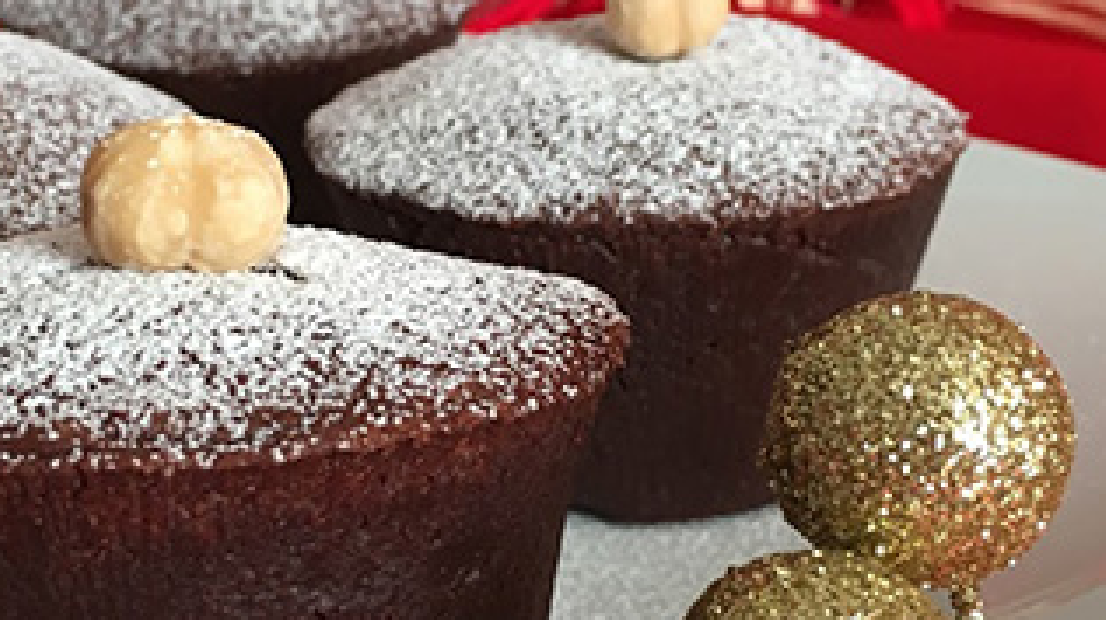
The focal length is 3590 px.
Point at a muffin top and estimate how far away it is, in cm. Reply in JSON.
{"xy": [145, 362], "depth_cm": 25.3}
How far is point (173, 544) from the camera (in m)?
0.253
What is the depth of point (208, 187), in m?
0.263
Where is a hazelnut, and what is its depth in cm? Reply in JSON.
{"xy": [183, 197], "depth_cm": 26.3}
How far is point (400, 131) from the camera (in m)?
0.338
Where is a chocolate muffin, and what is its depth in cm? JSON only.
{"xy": [152, 565], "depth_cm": 25.4}
